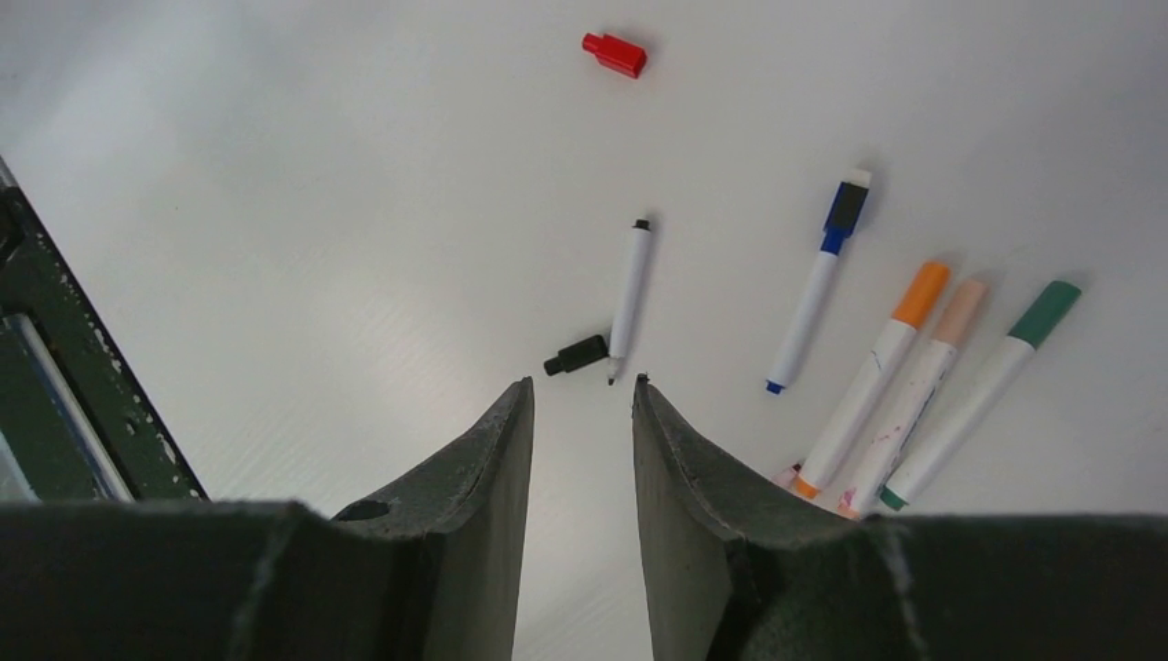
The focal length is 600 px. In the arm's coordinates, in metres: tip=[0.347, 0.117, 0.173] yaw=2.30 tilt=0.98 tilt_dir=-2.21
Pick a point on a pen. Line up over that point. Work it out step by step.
Pen: pixel (1057, 299)
Spot straight below the gripper: (672, 380)
Gap right in the image: about 0.167 m
Gap up in the image: about 0.036 m
Image right, in the arm's axes = (cos(yaw), sin(yaw)) = (cos(2.30), sin(2.30)) = (-0.666, 0.746)
Image up, in the arm's axes = (-sin(yaw), cos(yaw)) = (-0.746, -0.666)
Move = gap right * image right + gap up * image up = 0.167 * (-0.666, 0.746) + 0.036 * (-0.746, -0.666) = (-0.138, 0.101) m
Target = tip + move = (0.347, 0.117) + (-0.138, 0.101) = (0.209, 0.218) m
Length of the move = sqrt((-0.138)^2 + 0.101^2) = 0.171 m
Lined up already (within 0.02 m)? 0.171 >= 0.02, so no
